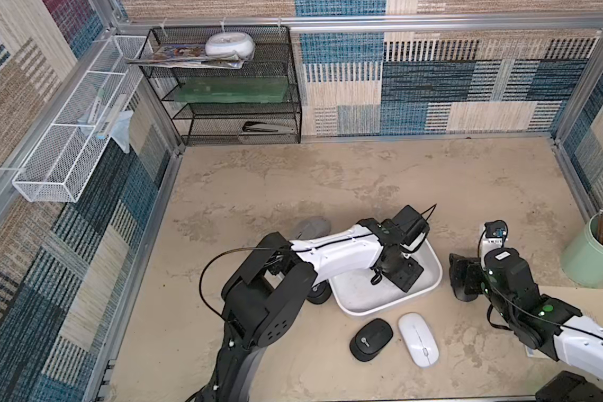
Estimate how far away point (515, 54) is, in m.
1.063
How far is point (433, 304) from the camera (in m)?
0.904
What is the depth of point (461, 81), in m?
1.125
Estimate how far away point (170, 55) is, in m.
0.928
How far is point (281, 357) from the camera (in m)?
0.843
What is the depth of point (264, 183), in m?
1.127
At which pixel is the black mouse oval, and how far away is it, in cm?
(369, 339), 83.5 cm
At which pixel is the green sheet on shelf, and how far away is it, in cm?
(189, 90), 101.3 cm
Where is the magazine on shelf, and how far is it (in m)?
(187, 54), 0.936 m
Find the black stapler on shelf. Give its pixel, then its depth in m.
(249, 125), 1.125 m
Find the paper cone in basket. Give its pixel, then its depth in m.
(119, 122), 0.801 m
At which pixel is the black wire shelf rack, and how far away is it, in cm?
(227, 81), 109.3 cm
